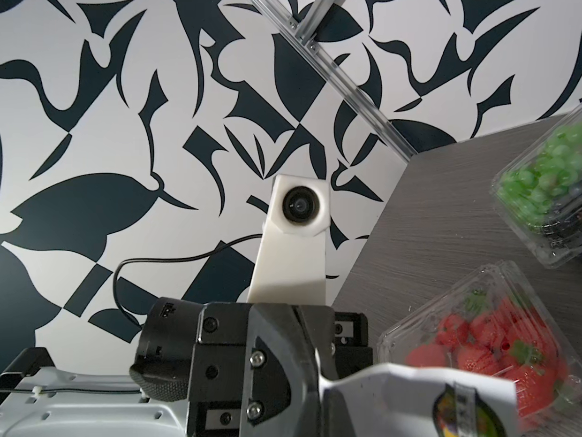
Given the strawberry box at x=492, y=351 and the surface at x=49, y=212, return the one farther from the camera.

surface at x=49, y=212

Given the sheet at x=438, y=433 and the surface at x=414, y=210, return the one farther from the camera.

surface at x=414, y=210

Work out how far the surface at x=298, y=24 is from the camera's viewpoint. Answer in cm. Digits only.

74.7

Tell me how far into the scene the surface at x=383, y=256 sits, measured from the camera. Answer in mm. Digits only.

679

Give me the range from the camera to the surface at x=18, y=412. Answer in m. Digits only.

0.287

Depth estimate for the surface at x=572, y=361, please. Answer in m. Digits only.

0.240

